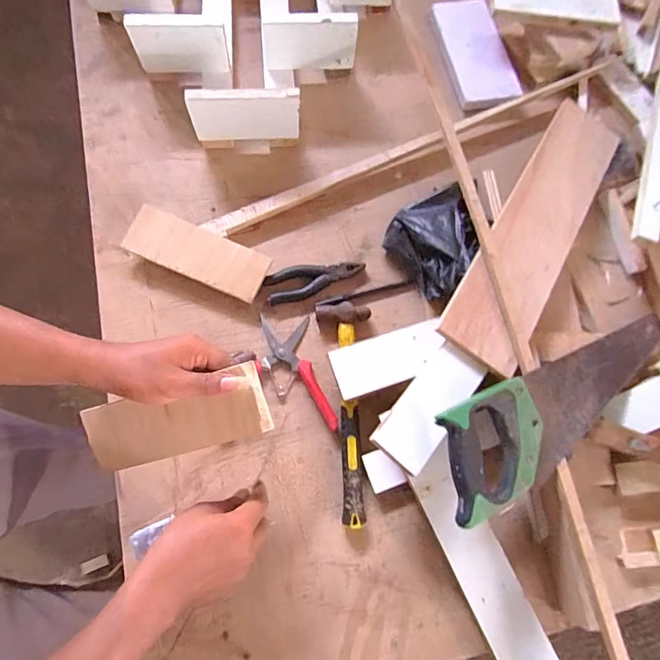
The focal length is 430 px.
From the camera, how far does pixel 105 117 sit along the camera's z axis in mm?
667

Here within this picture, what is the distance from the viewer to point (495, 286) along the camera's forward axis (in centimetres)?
54.3

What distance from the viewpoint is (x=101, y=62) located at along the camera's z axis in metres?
0.690

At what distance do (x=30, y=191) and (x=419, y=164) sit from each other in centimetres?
138.6

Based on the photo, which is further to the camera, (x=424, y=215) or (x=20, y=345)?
(x=424, y=215)

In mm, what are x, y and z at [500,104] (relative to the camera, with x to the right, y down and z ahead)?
(282, -373, 702)

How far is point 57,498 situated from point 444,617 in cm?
67.3

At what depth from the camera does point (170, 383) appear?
0.393m

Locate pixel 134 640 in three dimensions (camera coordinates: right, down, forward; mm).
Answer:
(-157, 248, 340)

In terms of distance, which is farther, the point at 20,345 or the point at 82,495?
the point at 82,495

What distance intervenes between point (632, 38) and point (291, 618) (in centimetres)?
106.8

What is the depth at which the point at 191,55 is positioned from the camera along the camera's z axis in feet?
2.135

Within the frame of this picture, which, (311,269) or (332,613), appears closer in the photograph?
(332,613)

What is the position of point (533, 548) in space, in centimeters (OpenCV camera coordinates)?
(25.4, 27.3, 53.1)

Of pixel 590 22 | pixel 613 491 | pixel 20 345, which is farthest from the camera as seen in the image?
pixel 590 22

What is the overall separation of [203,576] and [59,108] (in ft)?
5.824

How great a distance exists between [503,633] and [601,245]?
0.553 m

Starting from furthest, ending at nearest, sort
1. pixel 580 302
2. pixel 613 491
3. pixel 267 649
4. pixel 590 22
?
pixel 590 22
pixel 580 302
pixel 613 491
pixel 267 649

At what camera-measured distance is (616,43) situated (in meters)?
0.751

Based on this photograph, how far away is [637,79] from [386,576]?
0.911m

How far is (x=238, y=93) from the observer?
0.579 m

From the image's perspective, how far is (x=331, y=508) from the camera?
0.534 metres

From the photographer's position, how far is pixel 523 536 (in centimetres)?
53.6
